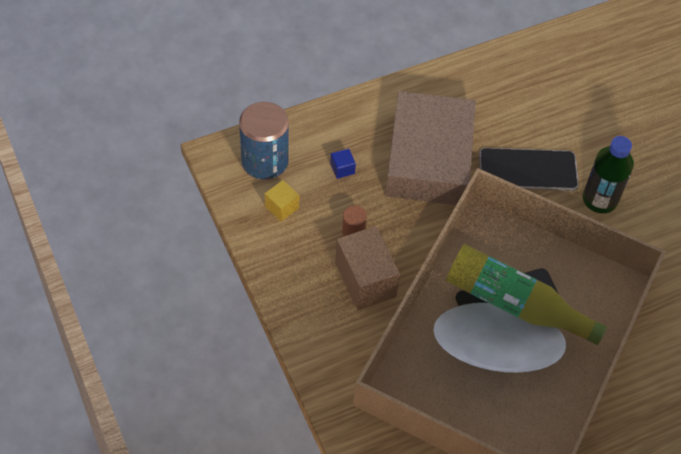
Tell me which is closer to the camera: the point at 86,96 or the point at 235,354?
the point at 235,354

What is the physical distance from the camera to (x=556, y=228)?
6.136ft

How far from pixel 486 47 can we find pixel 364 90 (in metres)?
0.227

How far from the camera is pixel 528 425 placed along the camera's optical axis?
67.65 inches

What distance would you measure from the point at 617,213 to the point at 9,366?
146.7cm

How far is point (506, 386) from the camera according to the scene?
1.748m

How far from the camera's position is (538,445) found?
1.703 meters

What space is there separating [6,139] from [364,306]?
55.6cm

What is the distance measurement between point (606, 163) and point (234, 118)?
4.832 feet

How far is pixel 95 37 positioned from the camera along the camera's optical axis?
3.249 m

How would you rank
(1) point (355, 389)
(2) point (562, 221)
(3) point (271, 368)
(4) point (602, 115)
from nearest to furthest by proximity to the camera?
1. (1) point (355, 389)
2. (2) point (562, 221)
3. (4) point (602, 115)
4. (3) point (271, 368)

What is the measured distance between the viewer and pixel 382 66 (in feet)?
10.610

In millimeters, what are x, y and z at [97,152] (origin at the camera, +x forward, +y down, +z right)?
(3057, -183, -600)

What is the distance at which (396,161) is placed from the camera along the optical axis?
187.7 centimetres

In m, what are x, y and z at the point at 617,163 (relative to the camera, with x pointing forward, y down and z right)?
(1.815, -0.093, 0.406)

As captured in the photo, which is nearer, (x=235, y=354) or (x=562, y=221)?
(x=562, y=221)

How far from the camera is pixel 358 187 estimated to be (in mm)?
1920
